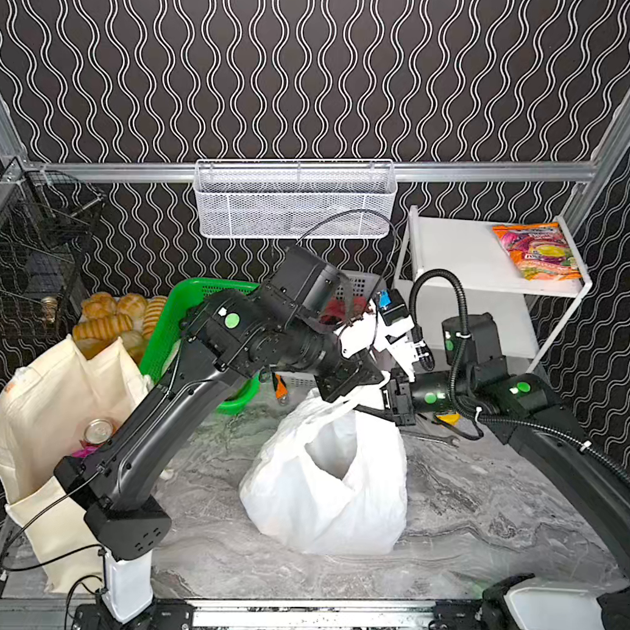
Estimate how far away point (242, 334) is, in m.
0.43
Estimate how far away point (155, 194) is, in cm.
101.2
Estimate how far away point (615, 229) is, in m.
0.91
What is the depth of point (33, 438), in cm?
79.1
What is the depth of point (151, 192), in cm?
101.9
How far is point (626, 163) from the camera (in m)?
0.89
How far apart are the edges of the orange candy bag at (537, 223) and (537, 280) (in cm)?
14.3
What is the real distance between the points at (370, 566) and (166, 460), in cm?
53.3
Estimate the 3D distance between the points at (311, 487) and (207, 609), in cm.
31.8
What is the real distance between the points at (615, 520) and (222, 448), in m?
0.69
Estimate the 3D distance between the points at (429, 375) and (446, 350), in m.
0.05
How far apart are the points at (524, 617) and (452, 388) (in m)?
0.34
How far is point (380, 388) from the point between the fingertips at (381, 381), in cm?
2.1
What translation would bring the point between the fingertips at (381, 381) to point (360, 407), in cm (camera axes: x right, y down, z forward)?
-2.0, 4.2, 5.4
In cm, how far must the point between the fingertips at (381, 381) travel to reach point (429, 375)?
7.3
